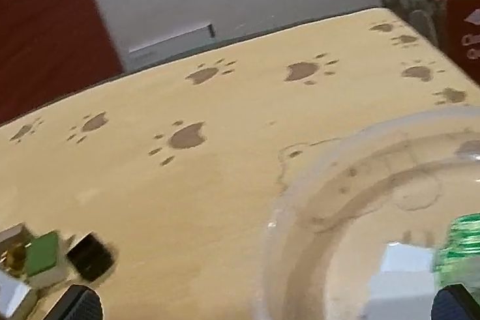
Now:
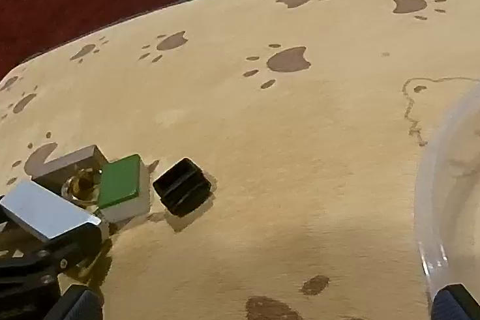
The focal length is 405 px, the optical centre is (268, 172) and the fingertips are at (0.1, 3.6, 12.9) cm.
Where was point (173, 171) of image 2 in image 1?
[81, 244]
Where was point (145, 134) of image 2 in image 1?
[67, 211]
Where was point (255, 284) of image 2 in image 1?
out of view
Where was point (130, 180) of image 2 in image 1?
[49, 252]
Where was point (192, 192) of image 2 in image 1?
[97, 261]
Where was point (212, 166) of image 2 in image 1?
[117, 238]
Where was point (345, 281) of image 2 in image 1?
out of view
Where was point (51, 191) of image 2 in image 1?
out of view
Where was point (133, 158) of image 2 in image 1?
[52, 234]
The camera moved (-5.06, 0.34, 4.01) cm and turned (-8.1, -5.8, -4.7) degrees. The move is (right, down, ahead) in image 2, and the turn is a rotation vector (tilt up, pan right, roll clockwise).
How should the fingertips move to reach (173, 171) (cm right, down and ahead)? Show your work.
In image 1: (81, 244)
Lens distortion: too large to triangulate
Depth ≈ 23.4 cm
Right of the camera = (x − centre x) × depth / focal length = (173 − 268) × 23.4 / 405 = -5.5 cm
Down from the camera = (y − centre y) × depth / focal length = (171 − 172) × 23.4 / 405 = -0.1 cm
Offset = (right, down, depth) − fingertips = (-5.5, -0.1, 23.4) − (0.1, 3.6, 12.9) = (-5.6, -3.7, 10.5) cm
Would closing now pinch that exact spot? no
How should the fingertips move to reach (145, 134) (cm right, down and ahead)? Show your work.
In image 1: (67, 211)
Lens distortion: too large to triangulate
Depth ≈ 31.0 cm
Right of the camera ≈ -9.8 cm
Down from the camera ≈ -3.0 cm
Offset = (right, down, depth) − fingertips = (-9.8, -3.0, 31.0) − (0.1, 3.6, 12.9) = (-9.9, -6.6, 18.1) cm
Would closing now pinch that exact spot? no
